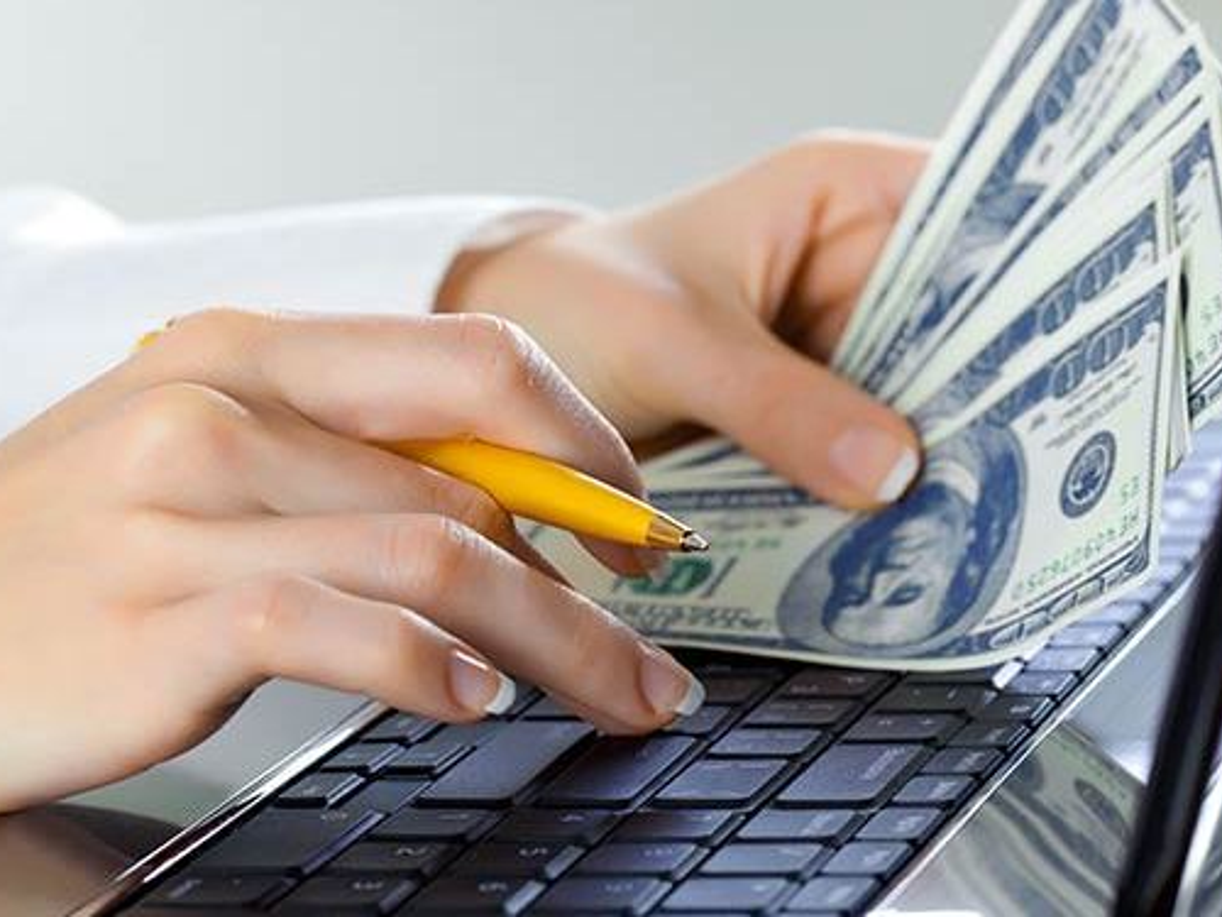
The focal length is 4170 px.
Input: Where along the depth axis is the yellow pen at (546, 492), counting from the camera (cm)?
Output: 75
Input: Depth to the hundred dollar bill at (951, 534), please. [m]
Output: 0.86
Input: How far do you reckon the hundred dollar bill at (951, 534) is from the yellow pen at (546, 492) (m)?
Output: 0.13
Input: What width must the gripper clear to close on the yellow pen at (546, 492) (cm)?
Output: 1
